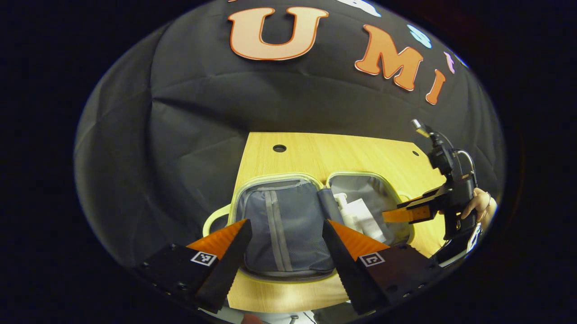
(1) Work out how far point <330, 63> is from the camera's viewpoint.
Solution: 0.367 m.
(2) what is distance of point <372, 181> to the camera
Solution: 0.428 m.
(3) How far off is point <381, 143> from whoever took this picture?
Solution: 0.736 m.
